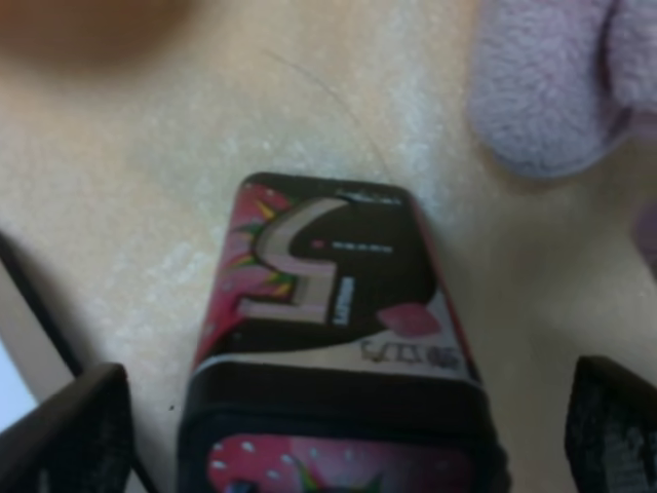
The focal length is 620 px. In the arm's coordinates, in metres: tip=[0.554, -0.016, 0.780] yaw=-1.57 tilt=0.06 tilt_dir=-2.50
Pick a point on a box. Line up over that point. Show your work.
Box: at (335, 339)
Going straight down, the gripper lands at: (329, 291)
Offset right in the picture ≈ -0.004 m
Offset up in the picture ≈ 0.028 m (measured in the arm's xy plane; from this camera angle, the point appears below the landing spot)
Picture right, in the arm's axes = (cos(yaw), sin(yaw)) = (cos(-1.57), sin(-1.57)) = (0.001, -1.000)
Picture up, in the arm's axes = (-sin(yaw), cos(yaw)) = (1.000, 0.001)
Move = offset right · picture right + offset up · picture up = -0.004 · (0.001, -1.000) + 0.028 · (1.000, 0.001) = (0.028, 0.004) m
Goal = tip + move = (0.554, -0.016) + (0.028, 0.004) = (0.582, -0.012) m
Distance to move = √(0.028² + 0.004²) = 0.028 m
Lined up already (within 0.02 m)? 0.028 ≥ 0.02, so no
